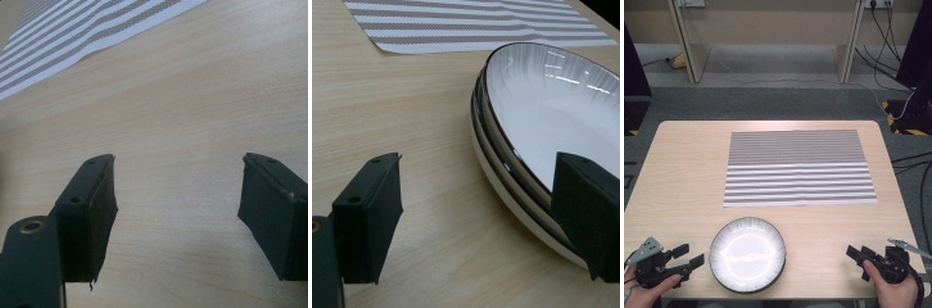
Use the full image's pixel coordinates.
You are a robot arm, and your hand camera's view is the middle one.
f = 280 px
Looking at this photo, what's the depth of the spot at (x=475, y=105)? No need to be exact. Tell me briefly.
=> The depth of the spot at (x=475, y=105) is 6 in.
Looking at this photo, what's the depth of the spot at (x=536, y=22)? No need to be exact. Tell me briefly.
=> The depth of the spot at (x=536, y=22) is 16 in.
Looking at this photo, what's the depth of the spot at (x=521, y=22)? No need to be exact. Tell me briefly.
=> The depth of the spot at (x=521, y=22) is 15 in.
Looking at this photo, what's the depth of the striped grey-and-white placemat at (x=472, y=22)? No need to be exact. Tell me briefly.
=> The depth of the striped grey-and-white placemat at (x=472, y=22) is 13 in.
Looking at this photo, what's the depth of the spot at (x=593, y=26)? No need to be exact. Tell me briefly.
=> The depth of the spot at (x=593, y=26) is 20 in.
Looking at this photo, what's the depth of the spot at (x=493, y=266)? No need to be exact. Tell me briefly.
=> The depth of the spot at (x=493, y=266) is 6 in.
